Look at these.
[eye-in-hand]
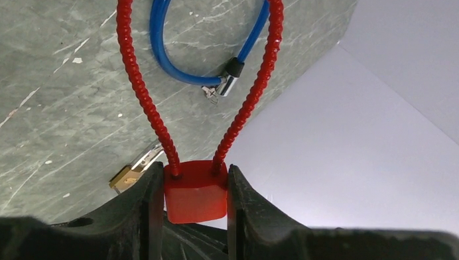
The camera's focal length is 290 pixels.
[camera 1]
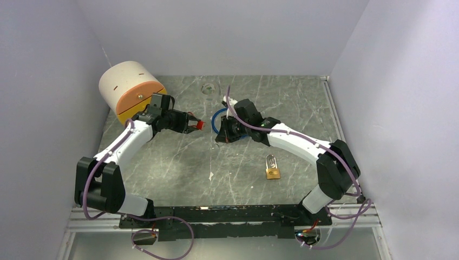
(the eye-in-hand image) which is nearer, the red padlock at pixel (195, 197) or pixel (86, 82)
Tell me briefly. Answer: Closer: the red padlock at pixel (195, 197)
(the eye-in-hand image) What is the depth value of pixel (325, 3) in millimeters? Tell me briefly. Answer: About 530 millimeters from the camera.
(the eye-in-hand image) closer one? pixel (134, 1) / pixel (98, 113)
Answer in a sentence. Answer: Pixel (134, 1) is nearer.
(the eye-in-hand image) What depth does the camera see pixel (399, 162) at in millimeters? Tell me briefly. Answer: 779 millimeters or so.
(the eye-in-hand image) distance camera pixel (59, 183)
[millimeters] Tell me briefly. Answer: 360 millimeters.
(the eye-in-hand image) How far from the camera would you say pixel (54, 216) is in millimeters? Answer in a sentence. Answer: It's roughly 418 millimeters from the lens.
